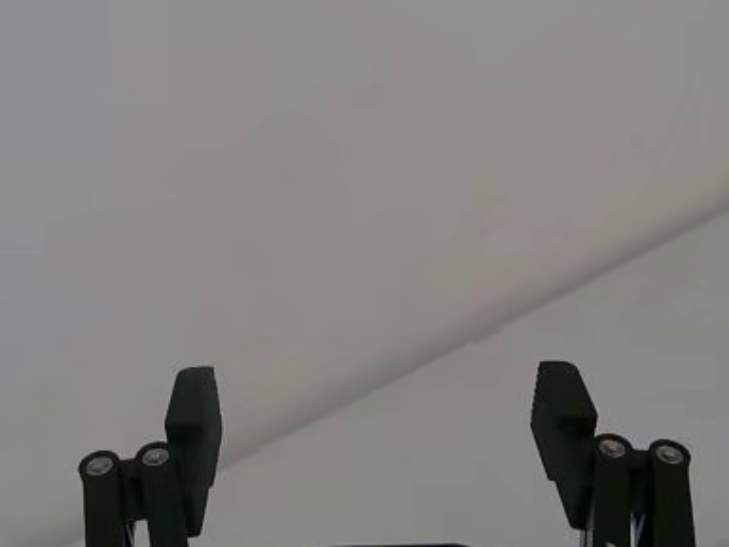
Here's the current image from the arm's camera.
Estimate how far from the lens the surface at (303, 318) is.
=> Approximately 16.3 inches
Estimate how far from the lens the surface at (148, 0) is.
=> Approximately 12.3 inches
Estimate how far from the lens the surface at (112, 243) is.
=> Approximately 13.8 inches
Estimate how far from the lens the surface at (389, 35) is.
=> Approximately 14.3 inches
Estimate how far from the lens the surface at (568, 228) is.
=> Approximately 18.5 inches
